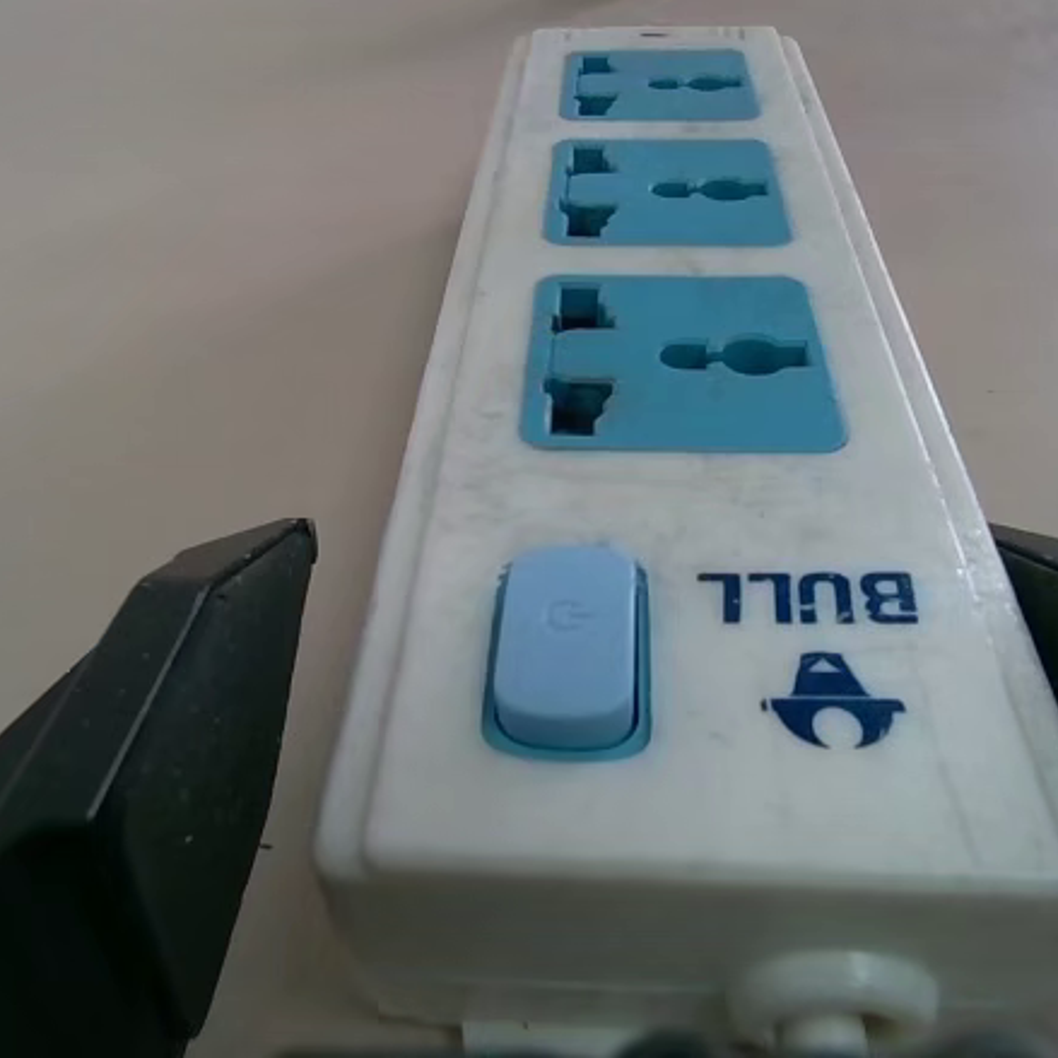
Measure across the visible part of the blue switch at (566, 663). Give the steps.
Real size ≈ 1.7 cm
Edges: (566, 548), (566, 757)
Size in the image = 757 − 548 = 209 px
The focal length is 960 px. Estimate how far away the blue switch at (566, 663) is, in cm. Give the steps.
Depth = focal length × real size ÷ size in the image = 960 × 1.7 ÷ 209 = 7.8 cm
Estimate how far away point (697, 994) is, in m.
0.075
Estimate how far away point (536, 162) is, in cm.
14.4
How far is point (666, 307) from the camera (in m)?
0.112
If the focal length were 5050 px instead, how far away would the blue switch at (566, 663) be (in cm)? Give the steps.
Depth = focal length × real size ÷ size in the image = 5050 × 1.7 ÷ 209 = 41.1 cm
